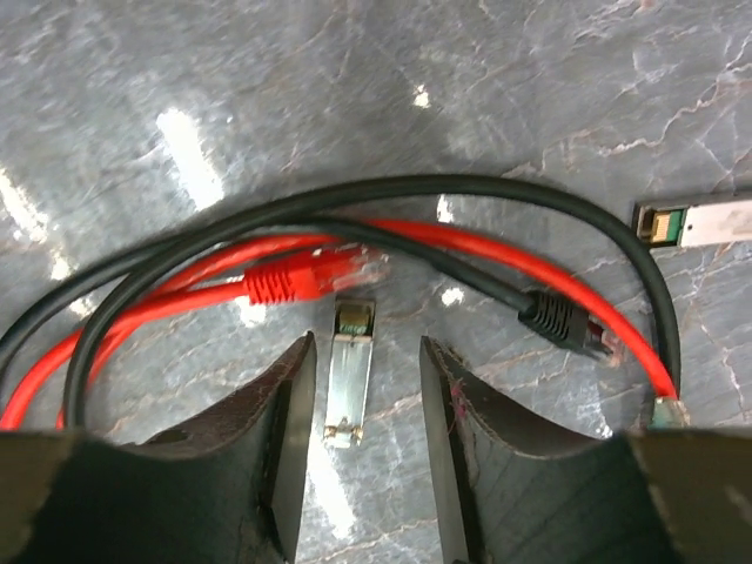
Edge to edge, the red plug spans 14 millimetres.
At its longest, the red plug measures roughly 42 millimetres.
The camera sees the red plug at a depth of 135 millimetres.
